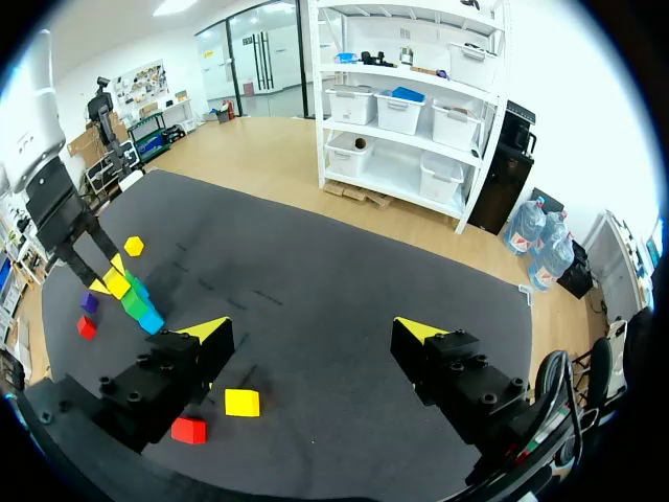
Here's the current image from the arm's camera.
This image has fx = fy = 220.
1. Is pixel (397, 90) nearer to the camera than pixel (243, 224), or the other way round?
pixel (243, 224)
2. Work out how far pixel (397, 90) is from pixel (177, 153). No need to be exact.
about 3195 millimetres
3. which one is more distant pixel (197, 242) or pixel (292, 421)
pixel (197, 242)
